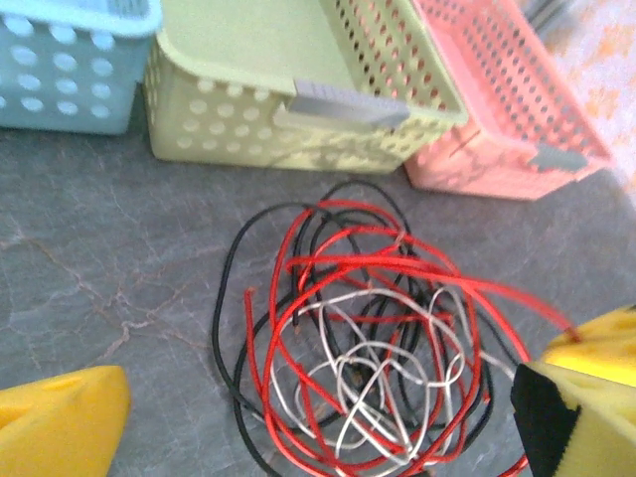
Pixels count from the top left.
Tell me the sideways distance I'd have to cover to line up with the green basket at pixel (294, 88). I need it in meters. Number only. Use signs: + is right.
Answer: -0.013
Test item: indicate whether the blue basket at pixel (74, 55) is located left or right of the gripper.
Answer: left
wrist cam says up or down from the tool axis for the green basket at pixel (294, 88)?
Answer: up
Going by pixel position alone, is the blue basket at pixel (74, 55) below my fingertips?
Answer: no
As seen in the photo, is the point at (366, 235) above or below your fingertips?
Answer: above
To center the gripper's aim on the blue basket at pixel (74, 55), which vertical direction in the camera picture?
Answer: up
